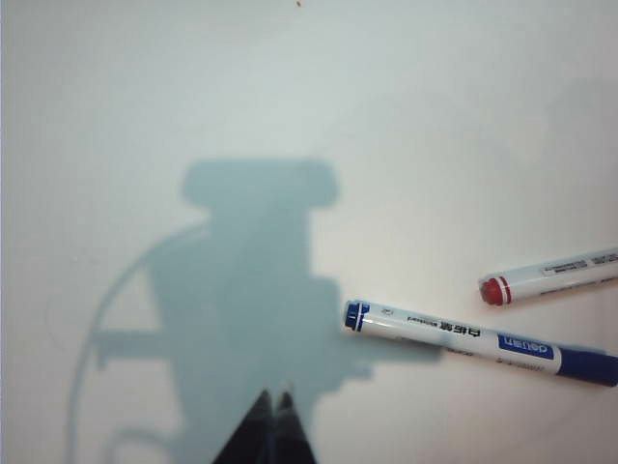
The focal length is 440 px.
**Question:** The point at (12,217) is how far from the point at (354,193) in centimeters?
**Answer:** 20.3 cm

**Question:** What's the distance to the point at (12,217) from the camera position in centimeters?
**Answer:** 26.0 cm

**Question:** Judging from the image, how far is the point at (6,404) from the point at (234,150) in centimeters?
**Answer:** 19.9 cm

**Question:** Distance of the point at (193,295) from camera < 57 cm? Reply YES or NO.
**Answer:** YES

